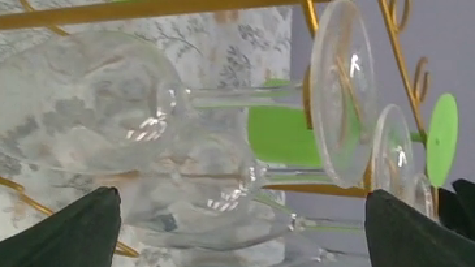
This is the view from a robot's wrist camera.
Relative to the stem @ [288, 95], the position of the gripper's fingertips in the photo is lower.
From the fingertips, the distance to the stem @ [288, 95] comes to 5.4 centimetres.
